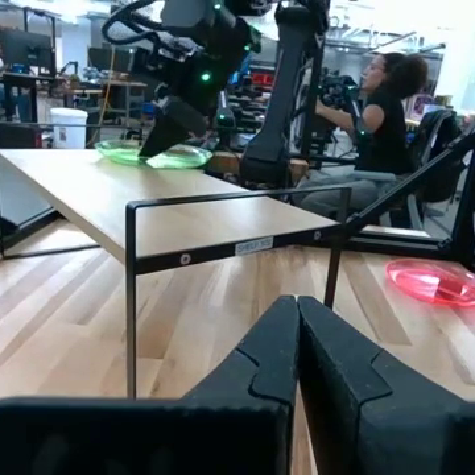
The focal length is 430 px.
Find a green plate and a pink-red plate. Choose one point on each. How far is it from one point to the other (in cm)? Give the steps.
Green plate: at (184, 157), depth ≈ 55.4 cm
Pink-red plate: at (438, 283), depth ≈ 65.9 cm
Offset across the image ≈ 41.3 cm
Depth offset = 65.9 − 55.4 = 10.5 cm
Total distance = √(offset across the image² + depth offset²) = √(41.3² + 10.5²) = 42.6 cm
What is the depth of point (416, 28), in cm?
381.8
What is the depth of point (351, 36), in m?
3.83
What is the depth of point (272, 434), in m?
0.03
